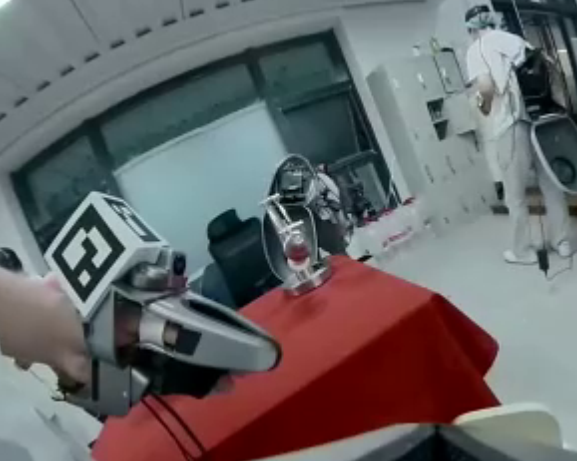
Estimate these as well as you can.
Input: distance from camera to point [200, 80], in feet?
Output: About 10.7 feet
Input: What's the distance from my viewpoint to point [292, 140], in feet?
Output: About 11.1 feet
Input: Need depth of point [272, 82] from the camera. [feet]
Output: About 11.0 feet
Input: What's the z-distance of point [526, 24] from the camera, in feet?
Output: About 12.0 feet
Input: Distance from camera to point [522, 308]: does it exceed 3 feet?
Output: Yes
